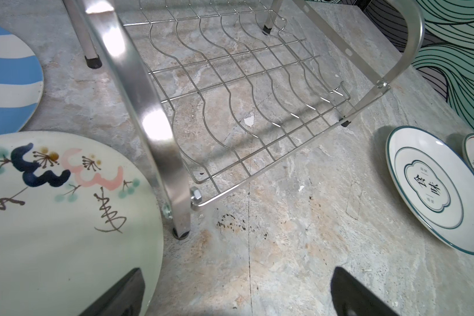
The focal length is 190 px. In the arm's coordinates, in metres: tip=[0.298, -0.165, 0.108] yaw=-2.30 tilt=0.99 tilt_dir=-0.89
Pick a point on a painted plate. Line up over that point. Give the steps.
Painted plate: pixel (63, 225)
Where the gripper would land: (208, 278)
Error right in the picture: about -0.125 m
Error up in the picture: about 0.037 m
Picture right, in the arm's axes = (cos(yaw), sin(yaw)) = (cos(-2.30), sin(-2.30)) = (-0.666, -0.746)
Picture up, in the arm's axes = (-sin(yaw), cos(yaw)) = (0.746, -0.666)
Move = error right * picture right + error up * picture up = -0.125 * (-0.666, -0.746) + 0.037 * (0.746, -0.666) = (0.111, 0.069) m
Goal = tip + move = (0.298, -0.165) + (0.111, 0.069) = (0.409, -0.096) m
Length of the move = sqrt(0.111^2 + 0.069^2) = 0.131 m
Lined up to begin with (within 0.02 m)? 0.131 >= 0.02, so no
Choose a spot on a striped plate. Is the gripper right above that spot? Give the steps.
Striped plate: pixel (11, 79)
Where the gripper would land: (208, 278)
Error right in the picture: about -0.220 m
Error up in the picture: about 0.172 m
Picture right, in the arm's axes = (cos(yaw), sin(yaw)) = (cos(-2.30), sin(-2.30)) = (-0.666, -0.746)
Picture up, in the arm's axes = (-sin(yaw), cos(yaw)) = (0.746, -0.666)
Move = error right * picture right + error up * picture up = -0.220 * (-0.666, -0.746) + 0.172 * (0.746, -0.666) = (0.275, 0.050) m
Goal = tip + move = (0.298, -0.165) + (0.275, 0.050) = (0.573, -0.115) m
Length of the move = sqrt(0.275^2 + 0.050^2) = 0.280 m
Lined up (within 0.02 m)? 0.280 >= 0.02, so no
